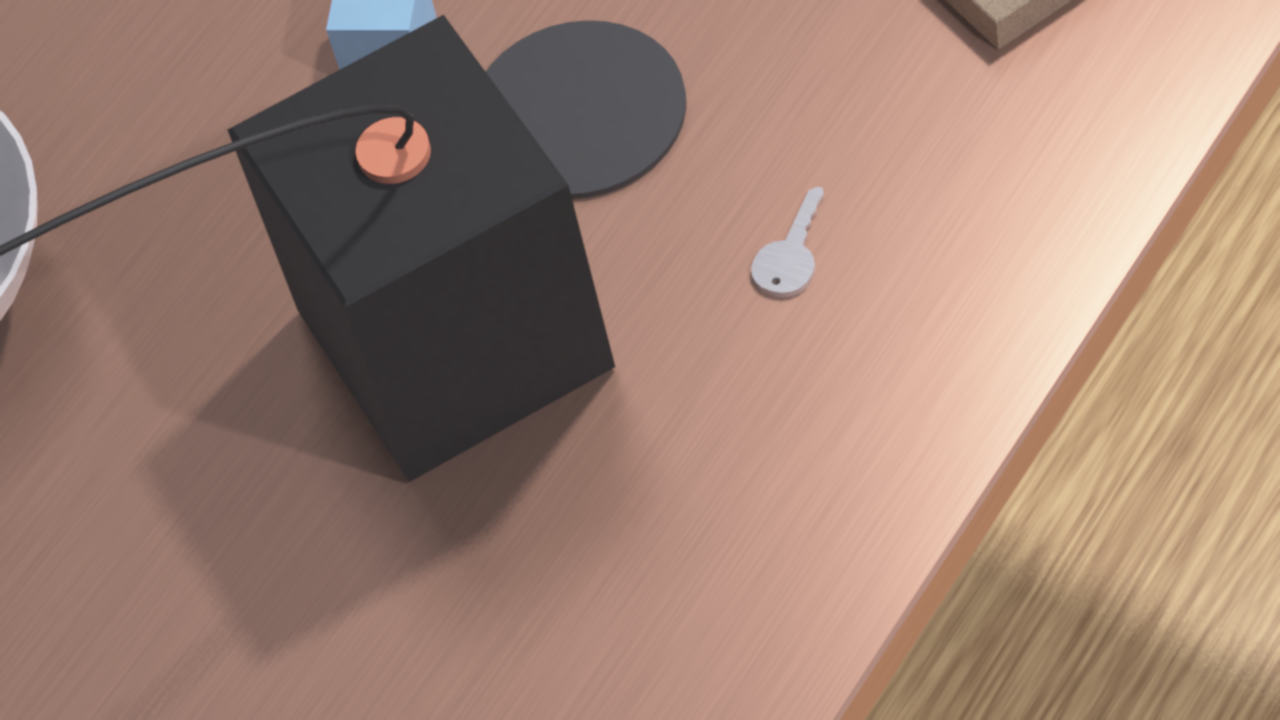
Q: Distance of the coaster at (594, 100) from the lens? Use a full sentence.
A: In this image, the depth of the coaster at (594, 100) is roughly 1.58 metres.
Q: Is the separation between the key at (789, 255) and the camera under 3.8 metres?
A: Yes.
Q: distance from camera to the spot at (363, 551)? Use a full sentence.
A: Along the camera's viewing axis, the spot at (363, 551) is 1.47 metres out.
Q: What's the distance to the spot at (676, 701) from the camera position? Use a full sentence.
A: From where the picture was taken, the spot at (676, 701) is about 1.41 metres away.
Q: Let me know whether the spot at (964, 141) is farther from the camera than 0.72 metres.
A: Yes.
